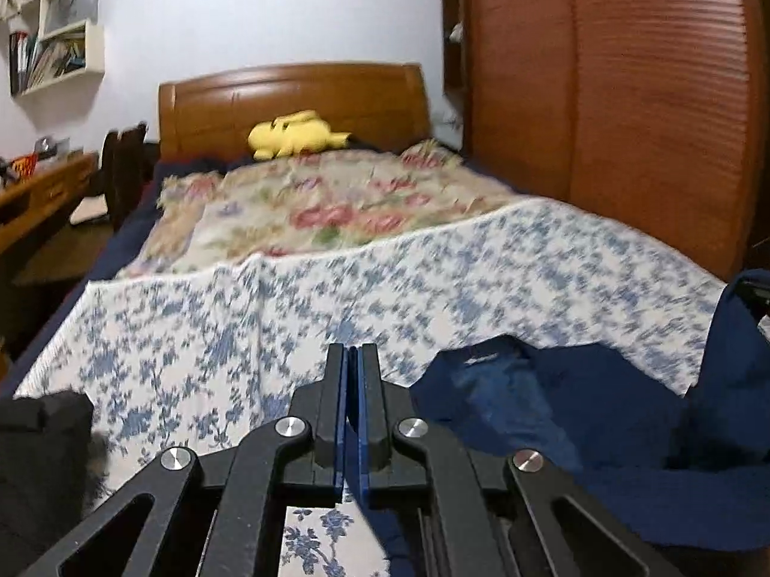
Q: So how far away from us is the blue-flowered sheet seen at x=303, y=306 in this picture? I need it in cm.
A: approximately 60.9 centimetres
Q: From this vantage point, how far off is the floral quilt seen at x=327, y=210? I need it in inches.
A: approximately 42.4 inches
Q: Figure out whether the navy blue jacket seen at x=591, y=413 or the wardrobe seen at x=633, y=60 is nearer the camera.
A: the navy blue jacket
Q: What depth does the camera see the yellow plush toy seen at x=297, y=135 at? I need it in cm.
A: approximately 156.7 centimetres
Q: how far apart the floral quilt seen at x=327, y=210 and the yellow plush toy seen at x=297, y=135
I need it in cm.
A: approximately 66.6 centimetres
